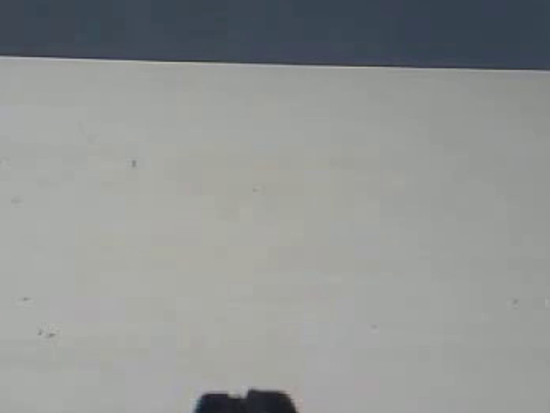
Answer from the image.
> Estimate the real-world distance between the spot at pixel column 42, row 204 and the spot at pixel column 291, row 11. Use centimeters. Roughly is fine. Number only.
48
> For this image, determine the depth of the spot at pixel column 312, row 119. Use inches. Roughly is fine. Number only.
24
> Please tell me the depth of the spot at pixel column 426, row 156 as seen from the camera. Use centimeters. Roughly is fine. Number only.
56
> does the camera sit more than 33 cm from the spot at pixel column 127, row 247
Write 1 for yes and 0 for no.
1
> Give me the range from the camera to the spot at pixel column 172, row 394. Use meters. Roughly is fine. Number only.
0.36
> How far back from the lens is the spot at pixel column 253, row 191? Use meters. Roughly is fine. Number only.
0.51
